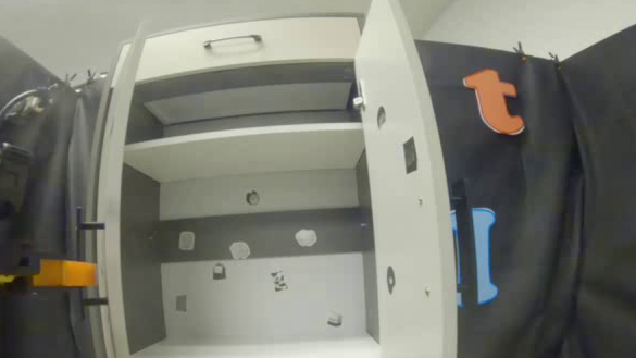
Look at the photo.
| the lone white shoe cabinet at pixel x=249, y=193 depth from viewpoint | 87.4 cm |
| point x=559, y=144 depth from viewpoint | 96.7 cm |
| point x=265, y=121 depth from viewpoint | 87.7 cm |
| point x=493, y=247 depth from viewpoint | 91.1 cm |
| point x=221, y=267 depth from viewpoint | 82.3 cm |
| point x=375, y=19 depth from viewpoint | 47.4 cm |
